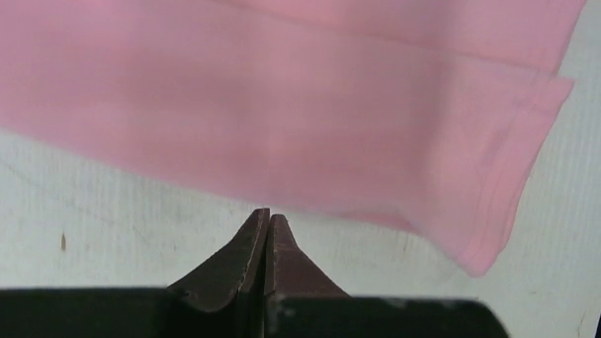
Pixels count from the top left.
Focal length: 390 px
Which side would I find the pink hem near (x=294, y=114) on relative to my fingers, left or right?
Horizontally, the pink hem near (x=294, y=114) is offset from the gripper to the right.
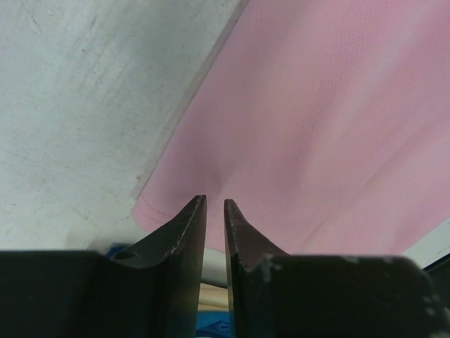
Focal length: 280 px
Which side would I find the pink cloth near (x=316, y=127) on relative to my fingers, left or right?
Horizontally, the pink cloth near (x=316, y=127) is offset from the gripper to the right.
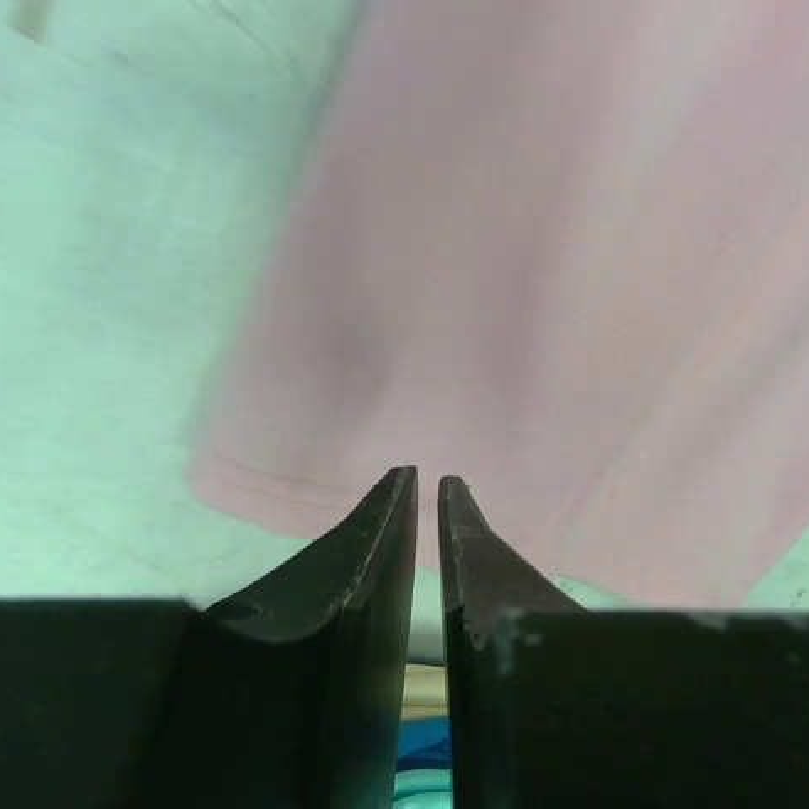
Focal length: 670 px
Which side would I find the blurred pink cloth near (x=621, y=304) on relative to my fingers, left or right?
Horizontally, the blurred pink cloth near (x=621, y=304) is offset from the gripper to the right.
